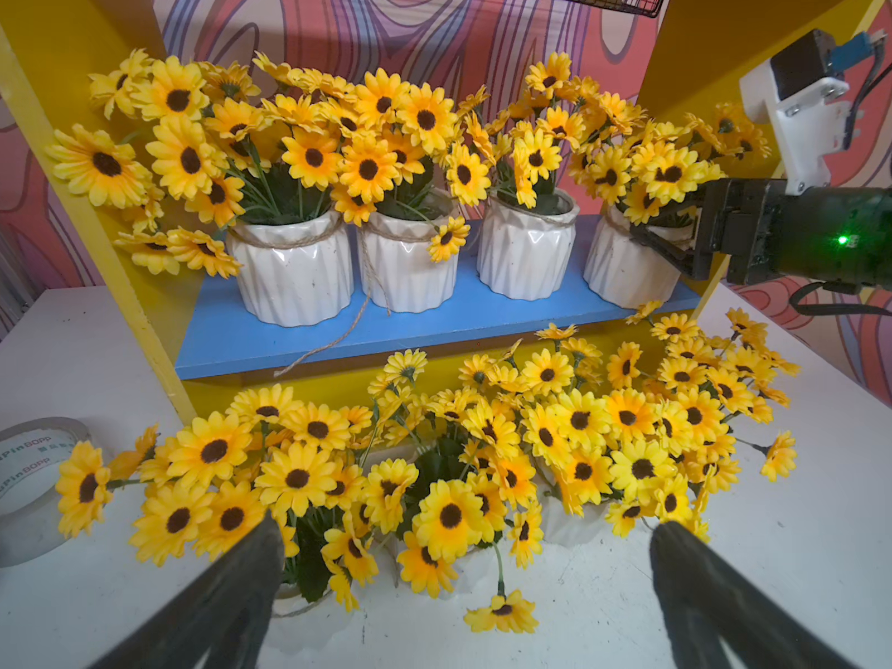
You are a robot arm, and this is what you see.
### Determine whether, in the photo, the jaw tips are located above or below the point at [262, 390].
below

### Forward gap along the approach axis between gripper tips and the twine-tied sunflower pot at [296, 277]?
~19.9cm

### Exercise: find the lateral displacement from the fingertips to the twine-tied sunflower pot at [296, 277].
12.3cm to the left

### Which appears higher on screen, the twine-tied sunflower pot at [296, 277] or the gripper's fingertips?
the twine-tied sunflower pot at [296, 277]

